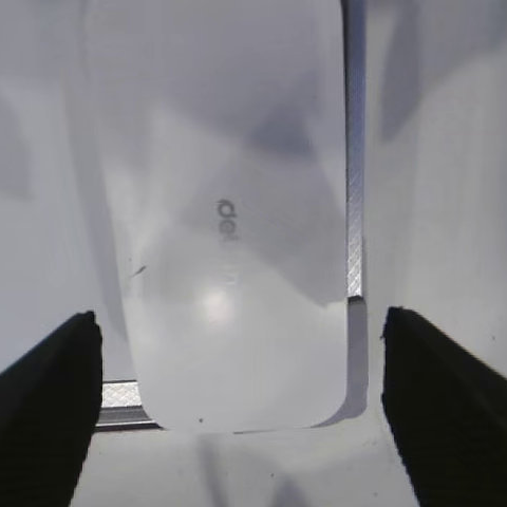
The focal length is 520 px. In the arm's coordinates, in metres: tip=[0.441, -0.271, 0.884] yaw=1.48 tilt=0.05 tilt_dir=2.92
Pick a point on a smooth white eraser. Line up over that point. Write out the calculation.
Smooth white eraser: at (227, 211)
Spot straight below the gripper: (238, 290)
Error right in the picture ≈ -0.002 m
Error up in the picture ≈ 0.022 m
Picture right, in the arm's axes = (cos(yaw), sin(yaw)) = (cos(1.48), sin(1.48)) = (0.091, 0.996)
Picture up, in the arm's axes = (-sin(yaw), cos(yaw)) = (-0.996, 0.091)
Move = error right × picture right + error up × picture up = -0.002 × (0.091, 0.996) + 0.022 × (-0.996, 0.091) = (-0.022, 0.000) m
Goal = tip + move = (0.441, -0.271) + (-0.022, 0.000) = (0.419, -0.271) m
Length of the move = √((-0.022)² + 0.000²) = 0.022 m
Lined up before the move (within 0.02 m)? 0.022 ≥ 0.02, so no
